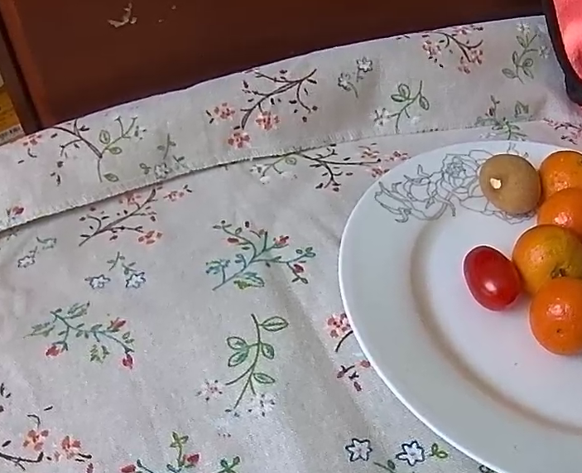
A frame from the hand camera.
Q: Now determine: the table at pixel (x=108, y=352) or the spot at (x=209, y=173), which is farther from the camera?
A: the spot at (x=209, y=173)
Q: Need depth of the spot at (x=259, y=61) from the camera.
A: 354 millimetres
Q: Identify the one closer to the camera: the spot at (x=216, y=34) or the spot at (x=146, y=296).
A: the spot at (x=146, y=296)
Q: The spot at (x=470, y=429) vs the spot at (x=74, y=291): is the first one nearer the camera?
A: yes
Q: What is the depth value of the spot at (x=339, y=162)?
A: 333 millimetres
